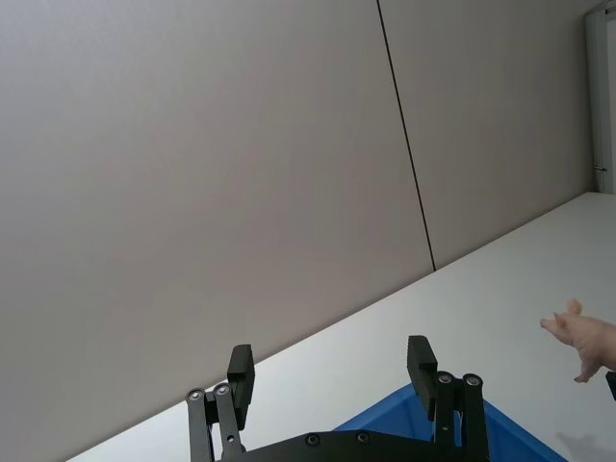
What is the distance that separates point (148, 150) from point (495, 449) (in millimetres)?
473

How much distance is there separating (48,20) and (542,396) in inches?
25.89

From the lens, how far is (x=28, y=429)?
46.1cm

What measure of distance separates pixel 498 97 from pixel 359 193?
0.32 metres

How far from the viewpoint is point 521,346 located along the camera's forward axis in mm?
458

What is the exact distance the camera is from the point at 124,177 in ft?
1.52

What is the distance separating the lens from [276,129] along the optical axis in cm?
52.8

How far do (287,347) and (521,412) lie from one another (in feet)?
1.07

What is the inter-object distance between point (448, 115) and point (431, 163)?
8.4cm

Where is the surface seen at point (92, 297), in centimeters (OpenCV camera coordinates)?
(-27.0, 9.0, 46.9)

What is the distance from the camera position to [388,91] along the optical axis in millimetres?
587

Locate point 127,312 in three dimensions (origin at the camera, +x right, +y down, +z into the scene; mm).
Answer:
(-236, 113, 488)

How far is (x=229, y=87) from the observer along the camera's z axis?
1.622ft

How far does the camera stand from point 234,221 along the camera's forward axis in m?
0.53

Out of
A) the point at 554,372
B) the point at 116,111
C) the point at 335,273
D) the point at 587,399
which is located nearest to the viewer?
the point at 587,399

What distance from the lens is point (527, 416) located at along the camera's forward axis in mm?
368

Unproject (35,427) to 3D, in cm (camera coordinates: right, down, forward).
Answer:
(-33.9, 25.0, 46.4)

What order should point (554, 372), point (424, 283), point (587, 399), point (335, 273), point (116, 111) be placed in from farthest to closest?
point (424, 283)
point (335, 273)
point (116, 111)
point (554, 372)
point (587, 399)

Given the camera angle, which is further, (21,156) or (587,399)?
(21,156)

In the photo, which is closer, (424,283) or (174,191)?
(174,191)

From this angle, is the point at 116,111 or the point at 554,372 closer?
the point at 554,372

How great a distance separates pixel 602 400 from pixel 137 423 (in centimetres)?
54.9

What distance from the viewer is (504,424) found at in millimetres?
286
